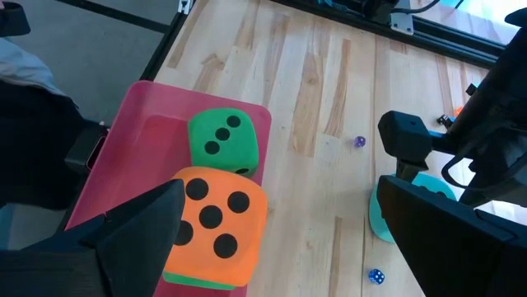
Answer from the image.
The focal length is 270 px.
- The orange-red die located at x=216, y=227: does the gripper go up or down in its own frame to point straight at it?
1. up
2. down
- 2. down
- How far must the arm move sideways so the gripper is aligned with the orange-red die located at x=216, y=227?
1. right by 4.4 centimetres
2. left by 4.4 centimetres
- 2. left by 4.4 centimetres
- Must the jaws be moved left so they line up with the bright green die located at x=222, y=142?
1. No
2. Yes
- 2. Yes
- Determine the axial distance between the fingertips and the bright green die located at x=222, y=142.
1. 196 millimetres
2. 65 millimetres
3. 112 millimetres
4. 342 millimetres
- 1. 196 millimetres
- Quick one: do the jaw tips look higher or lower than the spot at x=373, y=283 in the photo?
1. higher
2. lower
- 1. higher
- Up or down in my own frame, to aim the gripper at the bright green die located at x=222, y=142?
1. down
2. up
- 1. down
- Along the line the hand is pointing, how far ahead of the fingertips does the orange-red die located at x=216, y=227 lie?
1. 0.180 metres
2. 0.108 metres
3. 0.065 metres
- 3. 0.065 metres
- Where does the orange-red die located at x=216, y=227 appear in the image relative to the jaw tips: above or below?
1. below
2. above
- 1. below
